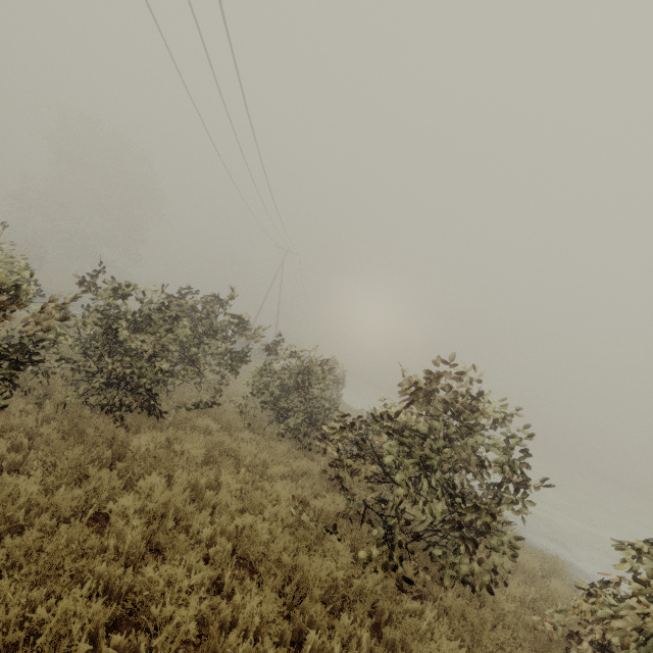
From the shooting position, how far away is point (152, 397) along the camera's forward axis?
22.1ft

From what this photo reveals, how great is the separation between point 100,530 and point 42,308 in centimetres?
302

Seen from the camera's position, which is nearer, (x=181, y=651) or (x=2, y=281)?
(x=181, y=651)

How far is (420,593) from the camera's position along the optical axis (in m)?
5.59

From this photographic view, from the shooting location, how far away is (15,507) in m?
3.64

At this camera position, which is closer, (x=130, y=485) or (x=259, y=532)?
(x=259, y=532)

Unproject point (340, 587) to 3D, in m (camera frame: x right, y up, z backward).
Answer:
(0.18, -3.47, -4.35)

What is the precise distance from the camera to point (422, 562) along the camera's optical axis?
238 inches

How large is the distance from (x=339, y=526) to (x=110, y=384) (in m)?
5.84

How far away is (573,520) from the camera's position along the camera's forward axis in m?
16.7

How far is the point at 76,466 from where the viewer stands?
17.0ft

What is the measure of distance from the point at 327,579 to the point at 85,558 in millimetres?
2913

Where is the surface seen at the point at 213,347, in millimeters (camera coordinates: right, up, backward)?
(-3100, -575, -8977)

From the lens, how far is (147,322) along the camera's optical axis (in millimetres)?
7422

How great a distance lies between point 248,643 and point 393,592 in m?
2.55

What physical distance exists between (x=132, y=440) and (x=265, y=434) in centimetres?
421

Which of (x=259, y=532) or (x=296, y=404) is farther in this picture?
(x=296, y=404)

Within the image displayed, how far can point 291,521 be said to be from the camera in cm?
556

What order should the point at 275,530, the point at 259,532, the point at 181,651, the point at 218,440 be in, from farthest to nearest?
the point at 218,440, the point at 275,530, the point at 259,532, the point at 181,651

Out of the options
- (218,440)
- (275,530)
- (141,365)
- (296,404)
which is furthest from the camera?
(296,404)

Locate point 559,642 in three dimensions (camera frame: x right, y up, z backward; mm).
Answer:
(3738, -5063, -5234)
